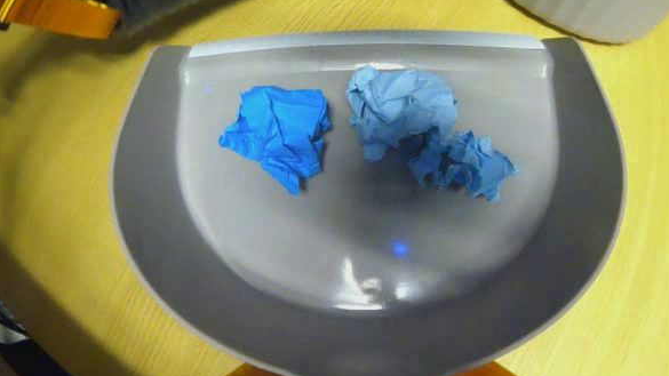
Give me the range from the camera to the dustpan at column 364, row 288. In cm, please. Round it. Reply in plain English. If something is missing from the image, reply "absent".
Roughly 15 centimeters.

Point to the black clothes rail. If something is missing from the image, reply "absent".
absent

